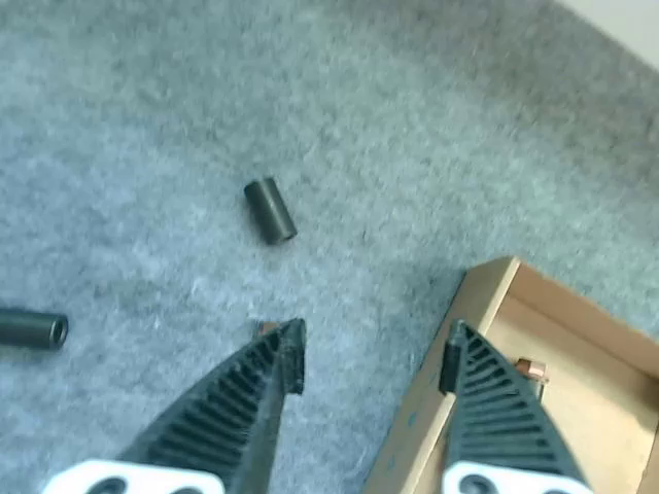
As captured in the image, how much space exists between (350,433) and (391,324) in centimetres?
6.2

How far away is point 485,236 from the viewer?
28.2 cm

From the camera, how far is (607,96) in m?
0.32

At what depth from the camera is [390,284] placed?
26.6 cm

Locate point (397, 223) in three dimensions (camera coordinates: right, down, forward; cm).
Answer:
(3.3, -1.4, 27.3)

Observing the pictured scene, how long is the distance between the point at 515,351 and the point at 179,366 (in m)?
0.19

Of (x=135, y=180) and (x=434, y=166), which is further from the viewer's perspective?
(x=434, y=166)

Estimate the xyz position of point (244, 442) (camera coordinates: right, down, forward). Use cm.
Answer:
(-1.8, 3.6, 8.5)

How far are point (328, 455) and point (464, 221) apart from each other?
0.503 ft

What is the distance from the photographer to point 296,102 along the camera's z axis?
275 mm

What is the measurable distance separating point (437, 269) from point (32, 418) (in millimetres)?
222

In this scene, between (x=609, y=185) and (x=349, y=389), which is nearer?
(x=349, y=389)

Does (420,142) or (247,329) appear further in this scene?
(420,142)

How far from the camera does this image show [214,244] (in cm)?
25.3

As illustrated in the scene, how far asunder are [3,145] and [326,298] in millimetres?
188

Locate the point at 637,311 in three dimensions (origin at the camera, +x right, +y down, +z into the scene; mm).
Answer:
(185, 40, 291)

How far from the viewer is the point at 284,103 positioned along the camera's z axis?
274 mm

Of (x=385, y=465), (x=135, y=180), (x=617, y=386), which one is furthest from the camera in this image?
(x=617, y=386)

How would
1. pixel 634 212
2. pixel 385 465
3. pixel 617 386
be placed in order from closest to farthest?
pixel 385 465, pixel 617 386, pixel 634 212

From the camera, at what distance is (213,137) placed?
0.26m

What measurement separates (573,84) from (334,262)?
20.4 cm

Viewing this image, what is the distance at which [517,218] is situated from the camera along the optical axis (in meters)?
0.29

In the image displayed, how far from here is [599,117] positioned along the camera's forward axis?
1.021ft
